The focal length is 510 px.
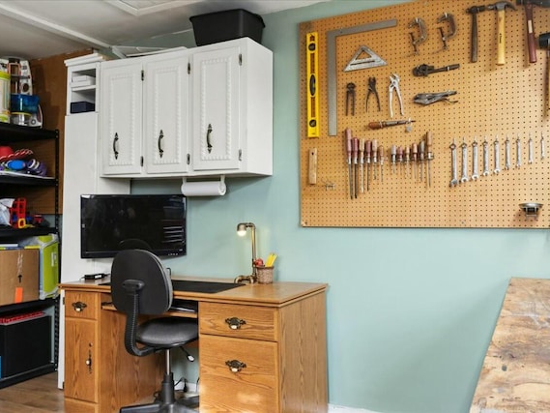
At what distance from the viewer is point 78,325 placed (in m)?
2.95

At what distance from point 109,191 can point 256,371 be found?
1707 millimetres

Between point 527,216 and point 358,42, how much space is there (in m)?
1.29

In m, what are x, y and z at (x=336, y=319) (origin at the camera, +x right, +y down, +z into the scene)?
(0.35, 0.64, 2.88)

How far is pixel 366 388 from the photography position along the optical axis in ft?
9.18

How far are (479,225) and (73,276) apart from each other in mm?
2573

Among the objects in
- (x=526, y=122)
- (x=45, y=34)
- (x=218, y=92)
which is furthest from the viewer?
(x=45, y=34)

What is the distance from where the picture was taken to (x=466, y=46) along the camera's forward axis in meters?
2.58

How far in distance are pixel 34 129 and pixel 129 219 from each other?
1.16 metres

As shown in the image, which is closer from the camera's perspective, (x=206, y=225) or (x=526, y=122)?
(x=526, y=122)

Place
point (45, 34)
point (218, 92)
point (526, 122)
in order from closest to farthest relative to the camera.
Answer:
point (526, 122), point (218, 92), point (45, 34)

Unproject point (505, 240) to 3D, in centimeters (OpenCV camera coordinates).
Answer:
(113, 17, 249)

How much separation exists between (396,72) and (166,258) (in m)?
1.89

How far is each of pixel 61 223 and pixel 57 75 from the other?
1.14 m

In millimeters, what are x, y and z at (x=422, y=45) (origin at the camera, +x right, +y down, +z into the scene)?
(782, -848, 2681)

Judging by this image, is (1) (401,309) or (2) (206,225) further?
(2) (206,225)

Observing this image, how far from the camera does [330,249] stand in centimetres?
291

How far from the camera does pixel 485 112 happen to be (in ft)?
8.30

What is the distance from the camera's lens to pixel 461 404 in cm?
257

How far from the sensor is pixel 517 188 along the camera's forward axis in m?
2.45

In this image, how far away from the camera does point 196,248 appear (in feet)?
10.9

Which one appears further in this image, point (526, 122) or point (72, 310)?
point (72, 310)

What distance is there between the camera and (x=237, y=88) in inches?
112
